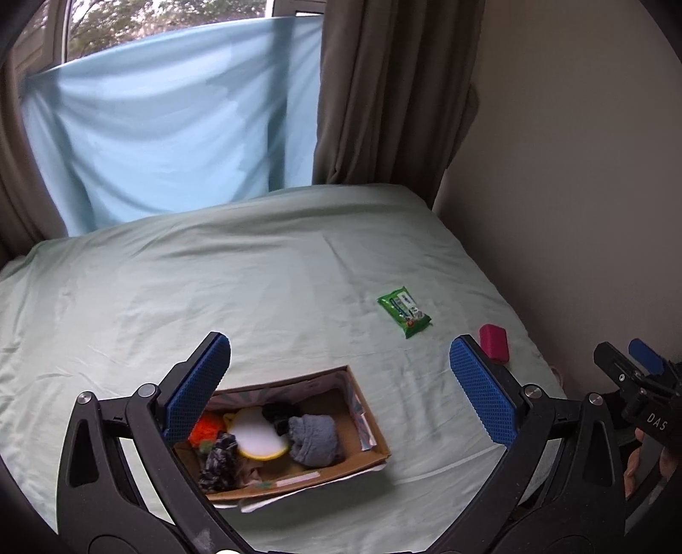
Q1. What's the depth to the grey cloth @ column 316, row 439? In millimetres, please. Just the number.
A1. 311

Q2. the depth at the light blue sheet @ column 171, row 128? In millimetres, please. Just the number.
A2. 611

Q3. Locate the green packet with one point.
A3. column 404, row 312

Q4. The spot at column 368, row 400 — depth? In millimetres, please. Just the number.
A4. 444

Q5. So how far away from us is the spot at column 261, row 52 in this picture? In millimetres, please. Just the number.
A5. 574

